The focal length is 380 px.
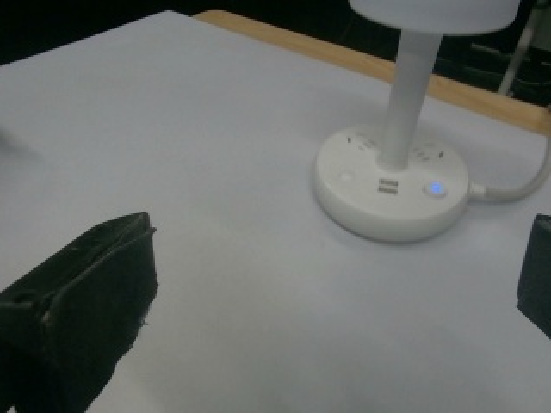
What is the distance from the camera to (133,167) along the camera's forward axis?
331 mm

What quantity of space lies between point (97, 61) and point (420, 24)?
0.43 meters

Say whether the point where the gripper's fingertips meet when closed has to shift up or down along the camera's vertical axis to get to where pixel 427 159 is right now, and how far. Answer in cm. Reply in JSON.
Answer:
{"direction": "up", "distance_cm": 4.3}

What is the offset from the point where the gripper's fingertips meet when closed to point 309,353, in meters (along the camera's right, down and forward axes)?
(0.004, 0.077, 0.099)

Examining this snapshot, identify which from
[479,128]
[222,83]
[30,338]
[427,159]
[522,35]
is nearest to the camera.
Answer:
[30,338]

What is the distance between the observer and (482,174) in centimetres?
31.5

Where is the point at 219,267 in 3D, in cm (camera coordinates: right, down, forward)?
(-3.7, 4.1, 25.5)

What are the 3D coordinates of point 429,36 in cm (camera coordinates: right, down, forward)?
(8.7, -9.6, 20.6)

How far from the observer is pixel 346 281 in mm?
243

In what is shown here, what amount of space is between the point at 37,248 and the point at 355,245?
0.22m

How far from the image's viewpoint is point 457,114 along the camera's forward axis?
0.38m

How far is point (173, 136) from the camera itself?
1.192 ft

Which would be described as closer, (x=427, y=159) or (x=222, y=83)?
(x=427, y=159)

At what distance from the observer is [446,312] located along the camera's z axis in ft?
0.74

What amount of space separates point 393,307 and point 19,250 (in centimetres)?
25.6

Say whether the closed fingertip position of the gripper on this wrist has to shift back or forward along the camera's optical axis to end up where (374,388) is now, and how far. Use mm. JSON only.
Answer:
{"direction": "forward", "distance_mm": 84}

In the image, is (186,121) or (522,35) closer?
(186,121)

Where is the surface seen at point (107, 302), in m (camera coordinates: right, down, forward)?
(-0.031, 0.018, 0.071)

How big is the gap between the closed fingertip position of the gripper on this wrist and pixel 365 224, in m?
0.15

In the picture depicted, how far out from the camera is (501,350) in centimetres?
20.7

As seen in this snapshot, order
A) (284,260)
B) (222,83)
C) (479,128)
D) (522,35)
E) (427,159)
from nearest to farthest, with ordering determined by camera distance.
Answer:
(284,260) < (427,159) < (479,128) < (222,83) < (522,35)

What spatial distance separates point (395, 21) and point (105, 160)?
0.27 m

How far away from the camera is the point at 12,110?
0.40m

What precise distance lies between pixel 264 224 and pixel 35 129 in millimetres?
259

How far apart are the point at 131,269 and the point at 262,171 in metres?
0.25

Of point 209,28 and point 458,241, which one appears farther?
point 209,28

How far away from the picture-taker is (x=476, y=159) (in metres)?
0.33
